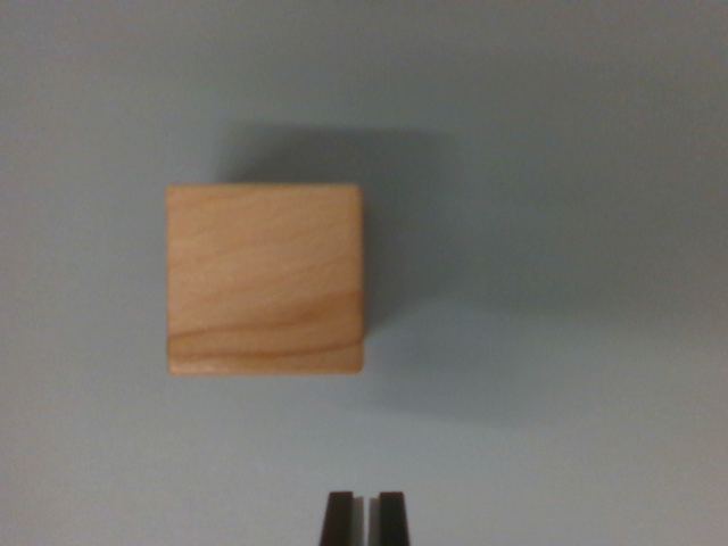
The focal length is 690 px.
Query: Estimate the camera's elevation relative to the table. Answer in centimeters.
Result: 19.8
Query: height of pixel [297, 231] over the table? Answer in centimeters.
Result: 4.2
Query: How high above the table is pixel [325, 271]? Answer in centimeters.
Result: 4.2
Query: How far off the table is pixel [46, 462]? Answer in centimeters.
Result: 0.0
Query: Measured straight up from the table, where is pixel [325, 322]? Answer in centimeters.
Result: 4.2
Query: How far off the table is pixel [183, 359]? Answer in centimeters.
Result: 4.1
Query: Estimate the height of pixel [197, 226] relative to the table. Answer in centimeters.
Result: 4.2
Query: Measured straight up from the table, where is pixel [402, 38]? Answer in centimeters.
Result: 0.0
